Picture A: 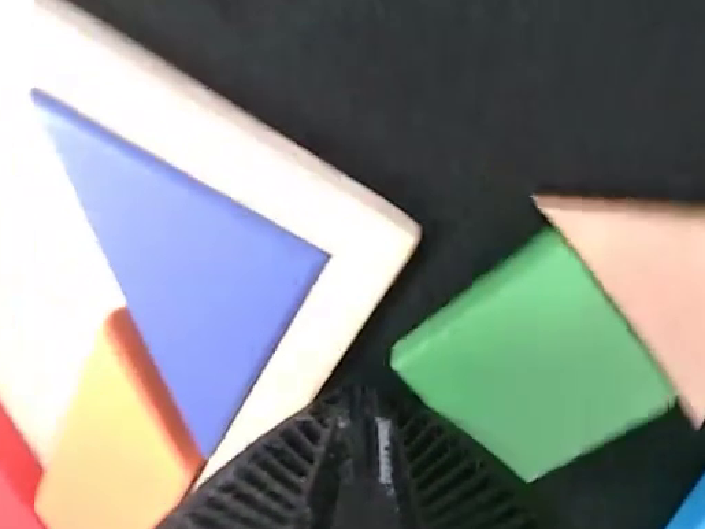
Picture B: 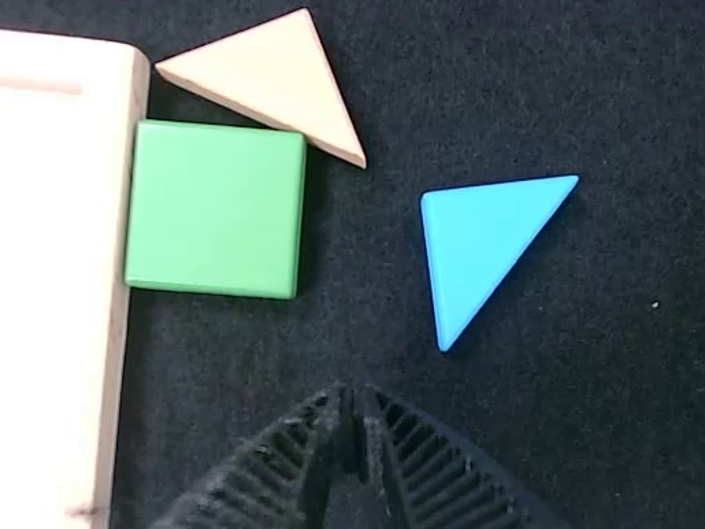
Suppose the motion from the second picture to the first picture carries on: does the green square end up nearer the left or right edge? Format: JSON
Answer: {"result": "right"}
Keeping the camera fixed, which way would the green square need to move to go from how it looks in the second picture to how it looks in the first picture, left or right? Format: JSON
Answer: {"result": "right"}
